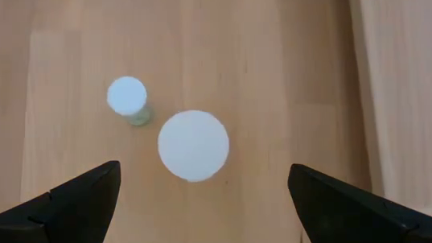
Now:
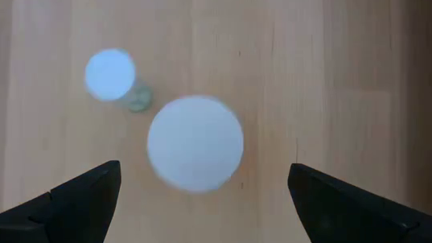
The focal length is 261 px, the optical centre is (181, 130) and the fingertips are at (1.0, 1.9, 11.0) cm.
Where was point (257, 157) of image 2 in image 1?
[237, 158]
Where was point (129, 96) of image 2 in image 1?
[142, 111]
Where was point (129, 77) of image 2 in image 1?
[143, 97]
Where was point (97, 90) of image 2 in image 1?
[118, 107]
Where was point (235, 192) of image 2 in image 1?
[221, 189]
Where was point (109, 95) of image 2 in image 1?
[127, 111]
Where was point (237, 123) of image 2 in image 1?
[224, 130]
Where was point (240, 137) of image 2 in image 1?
[226, 141]
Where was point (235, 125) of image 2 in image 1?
[223, 131]
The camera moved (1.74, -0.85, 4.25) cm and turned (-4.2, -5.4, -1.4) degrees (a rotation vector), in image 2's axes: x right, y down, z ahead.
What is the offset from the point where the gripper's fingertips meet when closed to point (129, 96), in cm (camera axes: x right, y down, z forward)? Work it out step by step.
Same point in image 1: (142, 111)
Lens distortion: small
Without the rotation = (142, 111) rotated by (4.2, 5.4, 1.4) degrees = (167, 91)
Disparity in x = 167 - 129 = 38 px
Pixels from centre = 167 - 181 = -14 px
Depth = (focal length * move right - pixels from centre * move ahead) / disparity = (261 * 1.74 - (-14) * 4.25) / 38 = (454.14 - (-59.5)) / 38 = 513.64 / 38 = 13.5 cm
Right of the camera = (x - centre x) * depth / focal length = (129 - 181) * 13.5 / 261 = -2.7 cm
Down from the camera = (y - centre y) * depth / focal length = (96 - 130) * 13.5 / 261 = -1.8 cm
From the fingertips = (right, down, depth) - fingertips = (-2.7, -1.8, 13.5) - (1.0, 1.9, 11.0) = (-3.7, -3.7, 2.5) cm
Between the fingers? no
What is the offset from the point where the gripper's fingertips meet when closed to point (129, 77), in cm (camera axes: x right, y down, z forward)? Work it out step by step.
Same point in image 1: (143, 97)
Lens distortion: small
Without the rotation = (143, 97) rotated by (4.2, 5.4, 1.4) degrees = (169, 77)
Disparity in x = 169 - 129 = 40 px
Pixels from centre = 169 - 181 = -12 px
Depth = (focal length * move right - pixels from centre * move ahead) / disparity = (261 * 1.74 - (-12) * 4.25) / 40 = (454.14 - (-51)) / 40 = 505.14 / 40 = 12.6 cm
Right of the camera = (x - centre x) * depth / focal length = (129 - 181) * 12.6 / 261 = -2.5 cm
Down from the camera = (y - centre y) * depth / focal length = (77 - 130) * 12.6 / 261 = -2.6 cm
From the fingertips = (right, down, depth) - fingertips = (-2.5, -2.6, 12.6) - (1.0, 1.9, 11.0) = (-3.5, -4.5, 1.6) cm
Between the fingers? no
